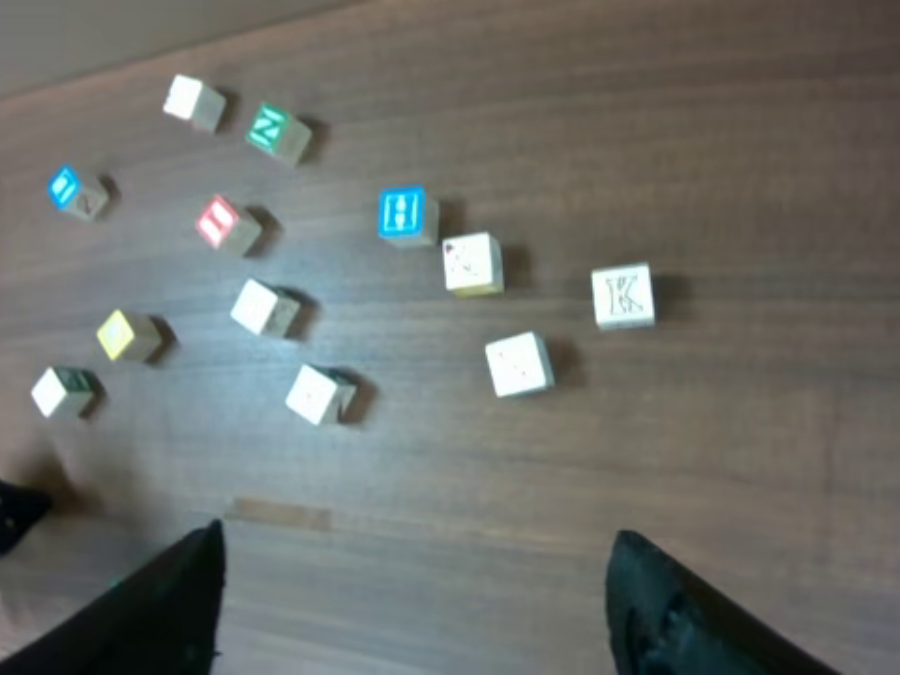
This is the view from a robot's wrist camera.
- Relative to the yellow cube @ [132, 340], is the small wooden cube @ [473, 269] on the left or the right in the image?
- Right.
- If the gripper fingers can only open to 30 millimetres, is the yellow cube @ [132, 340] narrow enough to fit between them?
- No.
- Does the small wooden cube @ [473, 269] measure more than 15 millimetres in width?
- Yes.
